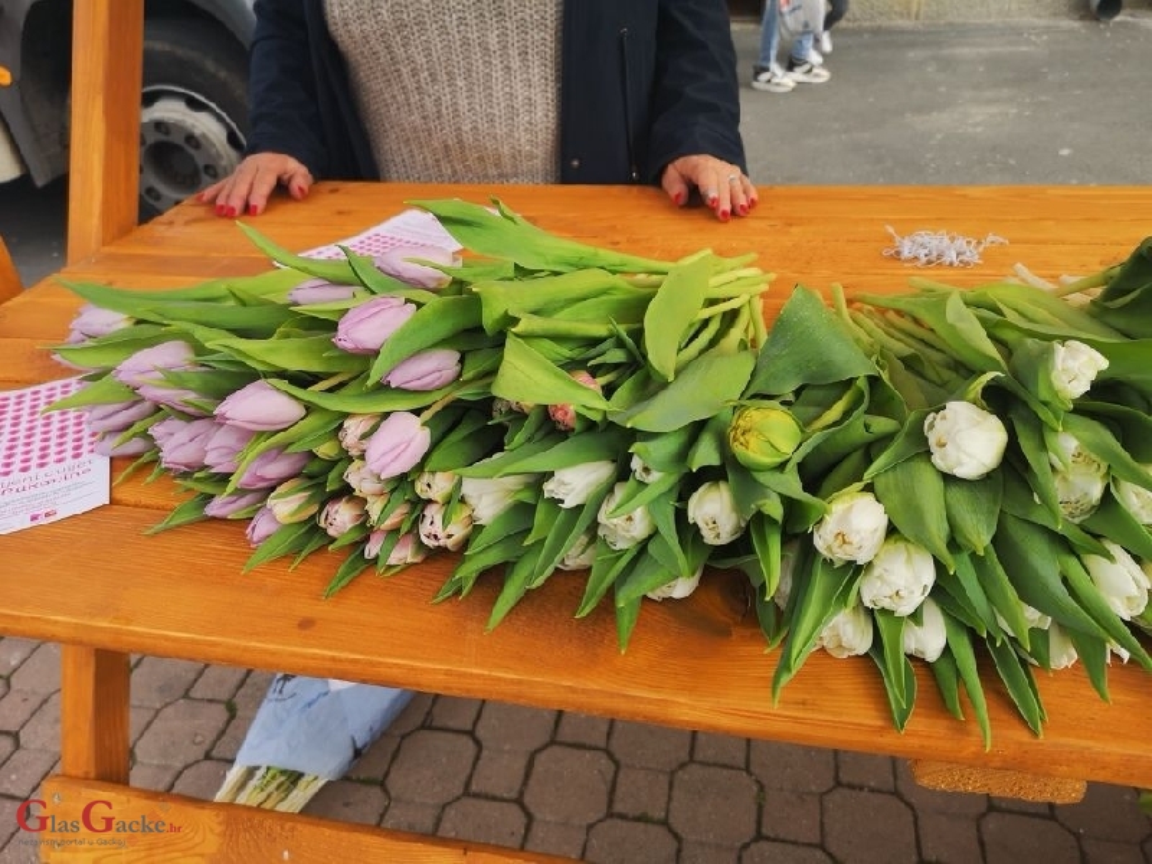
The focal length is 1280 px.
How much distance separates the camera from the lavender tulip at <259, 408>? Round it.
1.0 m.
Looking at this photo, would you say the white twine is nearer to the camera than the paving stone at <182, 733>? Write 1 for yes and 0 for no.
1
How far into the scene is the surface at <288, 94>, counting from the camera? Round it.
1.8 m.
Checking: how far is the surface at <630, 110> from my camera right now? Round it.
1.7 m.
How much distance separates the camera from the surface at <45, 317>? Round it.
1.4 m.
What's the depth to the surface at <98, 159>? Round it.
1.5 m.
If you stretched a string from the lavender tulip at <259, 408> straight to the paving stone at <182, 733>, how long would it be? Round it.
1.0 m.
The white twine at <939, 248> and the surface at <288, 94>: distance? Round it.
0.9 m.
